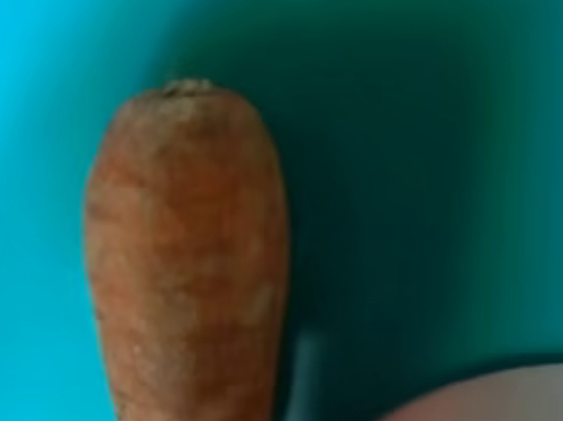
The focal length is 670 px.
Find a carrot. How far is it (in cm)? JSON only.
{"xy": [184, 192], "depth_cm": 8.3}
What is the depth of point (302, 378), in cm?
12.1
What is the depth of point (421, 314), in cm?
11.3
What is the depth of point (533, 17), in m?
0.092
